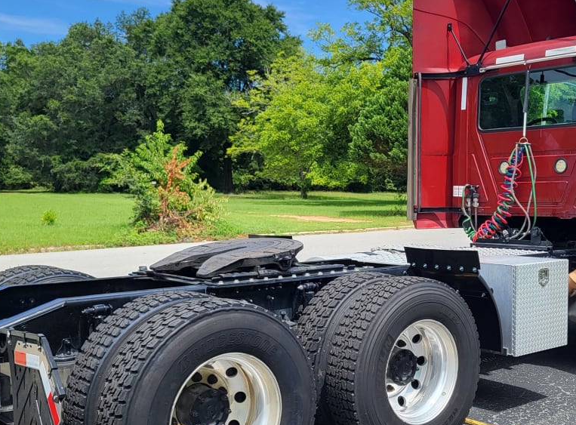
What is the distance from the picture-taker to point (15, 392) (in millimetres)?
3168

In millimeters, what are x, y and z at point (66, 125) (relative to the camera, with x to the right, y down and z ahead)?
(-19176, -7541, 63064)

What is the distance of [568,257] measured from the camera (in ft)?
19.1

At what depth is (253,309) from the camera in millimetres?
3410

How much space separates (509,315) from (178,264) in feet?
7.31

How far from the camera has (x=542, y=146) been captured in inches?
239

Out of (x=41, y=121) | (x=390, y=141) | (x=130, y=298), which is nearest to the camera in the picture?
(x=130, y=298)

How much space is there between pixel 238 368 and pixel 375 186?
42569mm

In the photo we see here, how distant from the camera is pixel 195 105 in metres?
58.6

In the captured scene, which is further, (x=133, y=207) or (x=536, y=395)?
(x=133, y=207)

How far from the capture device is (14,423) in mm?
3203

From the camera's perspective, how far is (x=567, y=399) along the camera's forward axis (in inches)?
210

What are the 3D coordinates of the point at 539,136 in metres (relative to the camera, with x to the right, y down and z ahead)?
(2.23, -0.68, 6.10)

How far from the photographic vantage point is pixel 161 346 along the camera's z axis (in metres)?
3.07

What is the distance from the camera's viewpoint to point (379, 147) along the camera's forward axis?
3051 centimetres

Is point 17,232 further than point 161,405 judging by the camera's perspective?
Yes

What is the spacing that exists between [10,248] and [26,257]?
1255mm

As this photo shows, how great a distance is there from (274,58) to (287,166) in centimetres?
1725

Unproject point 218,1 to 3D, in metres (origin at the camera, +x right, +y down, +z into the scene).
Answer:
(-6.17, -18.88, 63.96)

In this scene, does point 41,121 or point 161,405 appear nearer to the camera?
point 161,405

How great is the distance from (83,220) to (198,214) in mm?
7868

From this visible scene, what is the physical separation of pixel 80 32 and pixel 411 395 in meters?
79.1

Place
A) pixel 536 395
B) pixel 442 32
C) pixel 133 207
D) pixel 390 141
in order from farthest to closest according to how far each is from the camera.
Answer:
1. pixel 390 141
2. pixel 133 207
3. pixel 442 32
4. pixel 536 395
